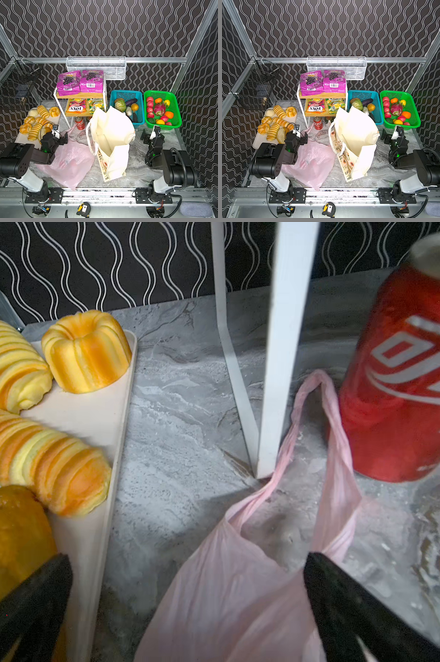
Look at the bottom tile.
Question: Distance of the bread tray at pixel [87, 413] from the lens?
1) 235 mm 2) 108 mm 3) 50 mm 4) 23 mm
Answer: 1

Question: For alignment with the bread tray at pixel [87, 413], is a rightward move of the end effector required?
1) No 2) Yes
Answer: 1

